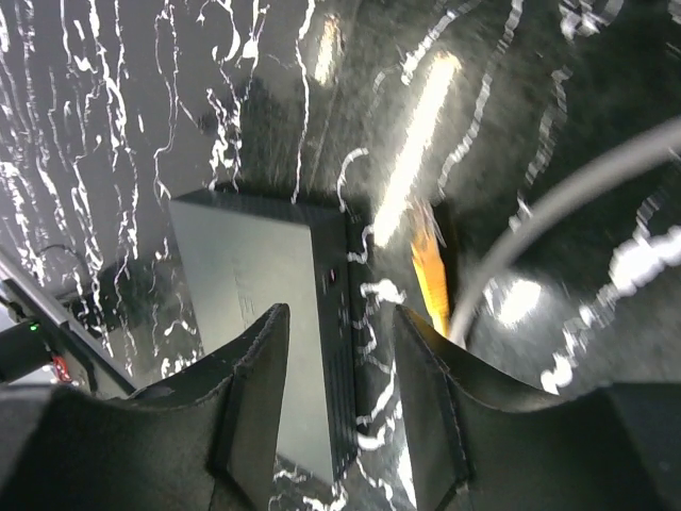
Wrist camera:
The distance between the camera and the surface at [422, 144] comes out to 0.157 m.
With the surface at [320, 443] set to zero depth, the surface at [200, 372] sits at -0.141 m.
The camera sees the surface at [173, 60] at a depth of 0.216 m.
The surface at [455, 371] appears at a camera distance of 0.087 m.
